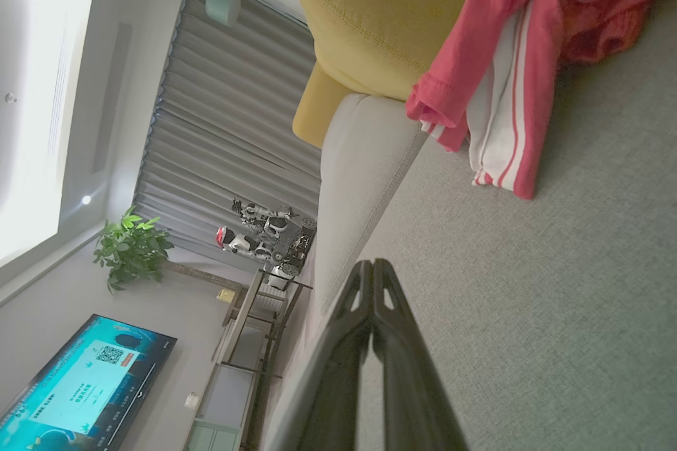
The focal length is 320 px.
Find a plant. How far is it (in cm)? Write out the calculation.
Location: (131, 249)
Edges: (117, 222), (148, 279)
Apparent size = sqrt((148 - 117)^2 + (279 - 222)^2) = 65 px
Real size ≈ 65.4 cm
Depth = focal length * real size / apparent size = 320 * 65.4 / 65 = 322.0 cm
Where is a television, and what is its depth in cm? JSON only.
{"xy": [78, 386], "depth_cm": 218.3}
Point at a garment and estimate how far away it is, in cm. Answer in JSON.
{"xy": [504, 96], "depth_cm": 21.4}
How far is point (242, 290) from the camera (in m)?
3.34
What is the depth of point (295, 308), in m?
2.80
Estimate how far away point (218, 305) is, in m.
3.46
